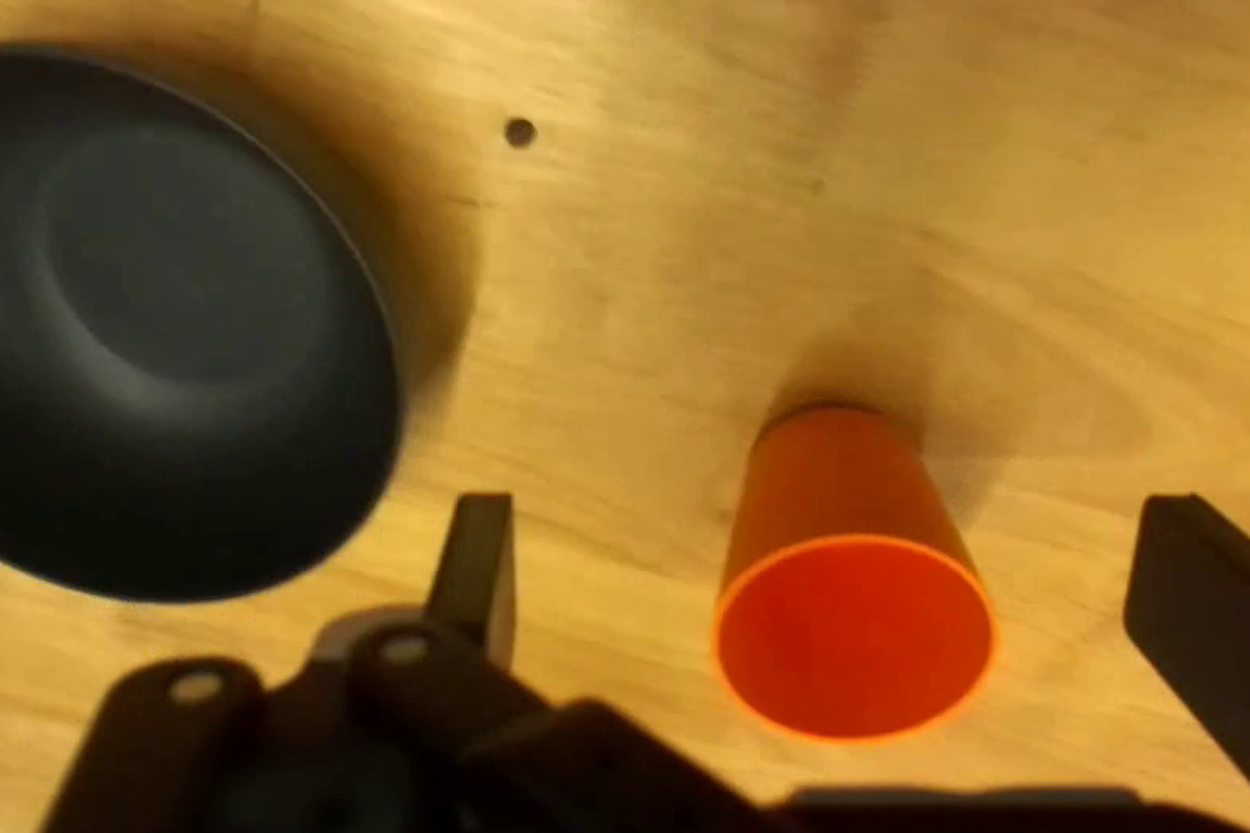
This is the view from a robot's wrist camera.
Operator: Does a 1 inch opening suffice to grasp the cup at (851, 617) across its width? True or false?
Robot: false
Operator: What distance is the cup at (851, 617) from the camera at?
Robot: 369 millimetres
